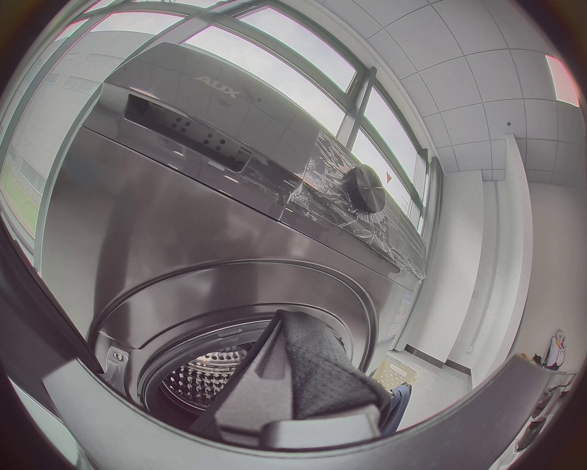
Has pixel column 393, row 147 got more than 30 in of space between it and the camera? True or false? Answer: true
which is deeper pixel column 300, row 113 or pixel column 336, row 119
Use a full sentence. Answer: Of pixel column 300, row 113 and pixel column 336, row 119, the one sitting further away is pixel column 336, row 119.
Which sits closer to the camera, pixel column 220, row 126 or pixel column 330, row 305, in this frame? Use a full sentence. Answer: The nearer to the camera, of pixel column 220, row 126 and pixel column 330, row 305, is pixel column 220, row 126.
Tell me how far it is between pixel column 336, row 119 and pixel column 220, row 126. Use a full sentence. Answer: The segment joining pixel column 336, row 119 and pixel column 220, row 126 has a length of 56.5 in.
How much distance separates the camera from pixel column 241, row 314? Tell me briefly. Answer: The scene depth at pixel column 241, row 314 is 5.5 in.
